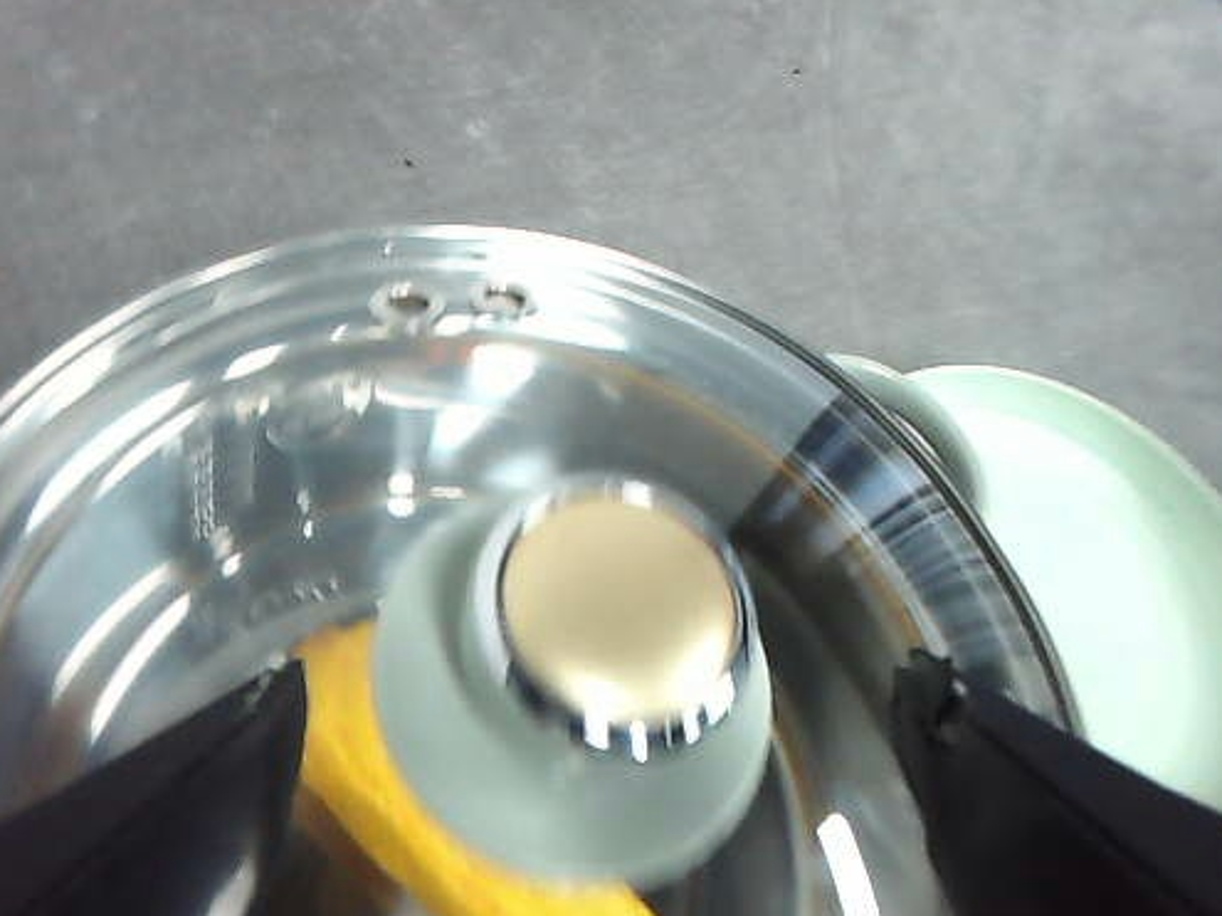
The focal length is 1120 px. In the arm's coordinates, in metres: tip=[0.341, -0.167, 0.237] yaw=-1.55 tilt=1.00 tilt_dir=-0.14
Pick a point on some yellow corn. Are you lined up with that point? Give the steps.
Yellow corn: at (514, 912)
Where the gripper would land if it went straight down: (517, 844)
Gap right in the image: about 0.012 m
Gap up in the image: about 0.010 m (measured parallel to the ground, though from here the point appears below the landing spot)
Image right, in the arm's axes = (cos(yaw), sin(yaw)) = (cos(-1.55), sin(-1.55)) = (0.021, -1.000)
Image up, in the arm's axes = (-sin(yaw), cos(yaw)) = (1.000, 0.021)
Move = gap right * image right + gap up * image up = 0.012 * (0.021, -1.000) + 0.010 * (1.000, 0.021) = (0.010, -0.012) m
Goal = tip + move = (0.341, -0.167) + (0.010, -0.012) = (0.351, -0.179) m
Distance to move = sqrt(0.010^2 + (-0.012)^2) = 0.016 m
Lined up (within 0.02 m)? 0.016 < 0.02, so yes
